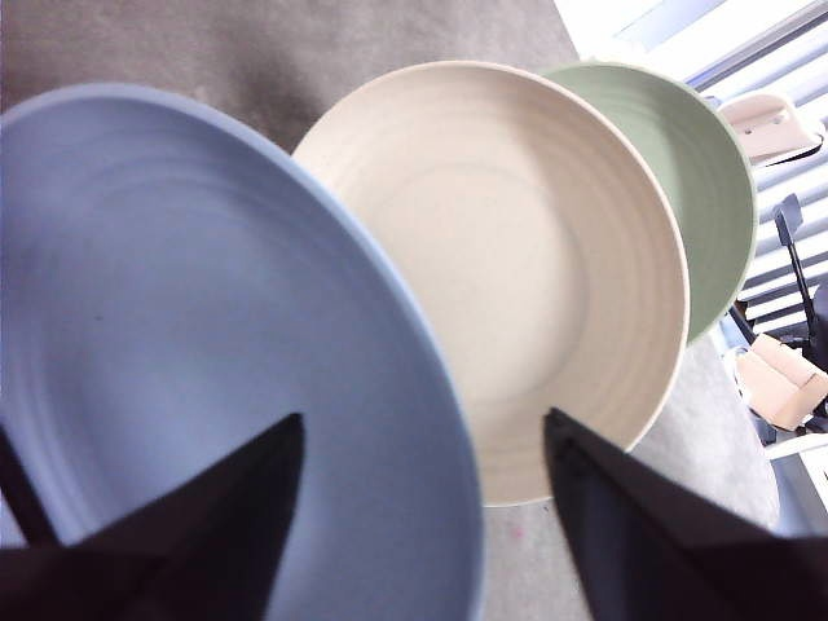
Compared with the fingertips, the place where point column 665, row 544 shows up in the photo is lower.
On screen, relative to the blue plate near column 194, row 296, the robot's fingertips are lower.
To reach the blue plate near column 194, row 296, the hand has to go left.
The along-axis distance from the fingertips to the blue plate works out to 55 millimeters.
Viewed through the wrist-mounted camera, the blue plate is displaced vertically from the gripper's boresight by 15 millimeters up.
